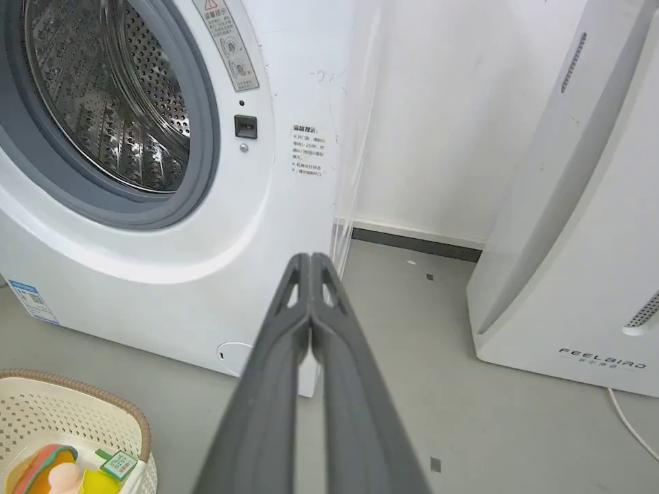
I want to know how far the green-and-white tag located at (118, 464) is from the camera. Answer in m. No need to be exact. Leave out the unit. 0.45
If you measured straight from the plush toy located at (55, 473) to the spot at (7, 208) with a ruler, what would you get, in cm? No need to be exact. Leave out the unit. 38
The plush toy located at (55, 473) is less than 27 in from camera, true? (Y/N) Y.
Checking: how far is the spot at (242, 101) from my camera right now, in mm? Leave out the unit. 314
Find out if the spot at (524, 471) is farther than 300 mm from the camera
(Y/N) Y.
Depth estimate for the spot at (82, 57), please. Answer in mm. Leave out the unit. 563
